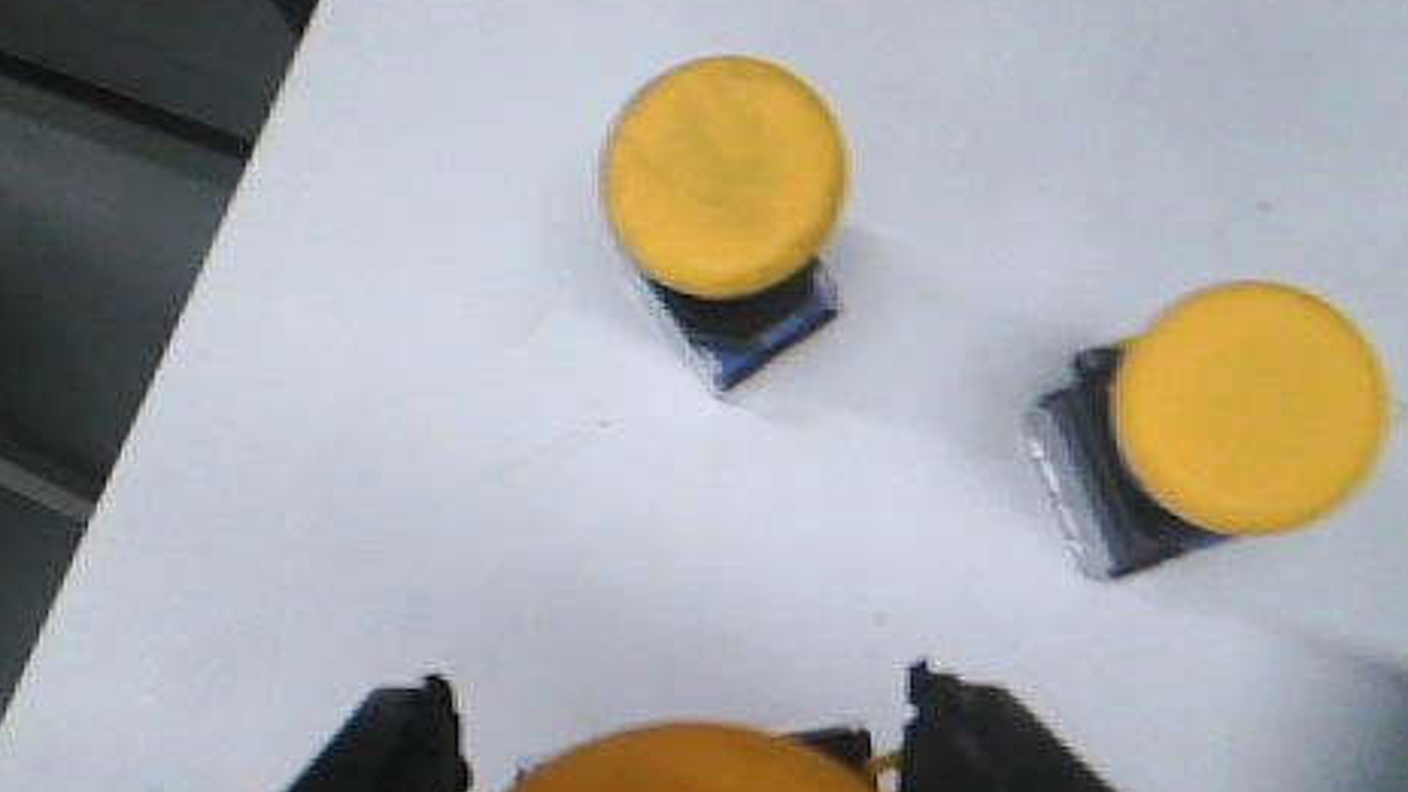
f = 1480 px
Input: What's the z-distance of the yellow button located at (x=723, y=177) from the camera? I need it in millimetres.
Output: 227
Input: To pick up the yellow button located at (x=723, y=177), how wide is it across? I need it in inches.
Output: 1.4
